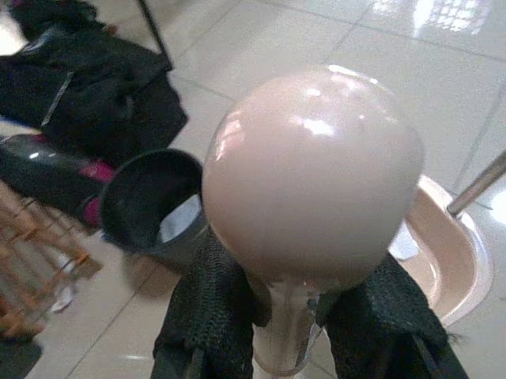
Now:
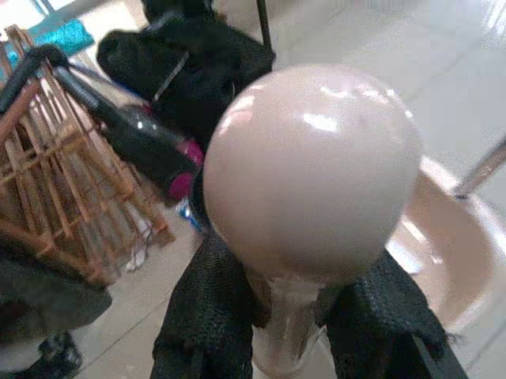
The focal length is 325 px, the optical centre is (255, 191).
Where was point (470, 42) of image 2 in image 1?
[348, 22]
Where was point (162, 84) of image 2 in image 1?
[49, 108]
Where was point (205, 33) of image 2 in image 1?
[91, 48]
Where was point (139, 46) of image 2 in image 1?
[12, 70]
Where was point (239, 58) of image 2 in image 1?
[130, 68]
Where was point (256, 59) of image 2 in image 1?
[149, 69]
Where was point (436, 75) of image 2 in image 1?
[326, 56]
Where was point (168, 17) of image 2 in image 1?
[49, 36]
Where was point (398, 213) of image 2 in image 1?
on the gripper
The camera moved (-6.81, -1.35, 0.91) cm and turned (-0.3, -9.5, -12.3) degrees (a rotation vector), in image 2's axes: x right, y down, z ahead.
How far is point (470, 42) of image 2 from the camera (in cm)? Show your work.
Same point in image 1: (348, 22)
Lens distortion: small
Corrected for the turn = (348, 22) rotated by (0.3, 9.5, 12.3) degrees = (448, 39)
Parallax in x = 448 - 470 = -22 px
Pixels from centre = 448 - 255 = 193 px
Depth = (focal length * move right - pixels from centre * move ahead) / parallax = (325 * (-6.81) - 193 * 0.91) / (-22) = (-2213.25 - 175.63) / (-22) = -2388.88 / (-22) = 108.6 cm
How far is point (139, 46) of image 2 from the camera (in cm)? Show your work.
Same point in image 1: (12, 70)
Lens distortion: small
Corrected for the turn = (12, 70) rotated by (0.3, 9.5, 12.3) degrees = (114, 40)
Parallax in x = 114 - 139 = -25 px
Pixels from centre = 114 - 255 = -141 px
Depth = (focal length * move right - pixels from centre * move ahead) / parallax = (325 * (-6.81) - (-141) * 0.91) / (-25) = (-2213.25 - (-128.31)) / (-25) = -2084.94 / (-25) = 83.4 cm
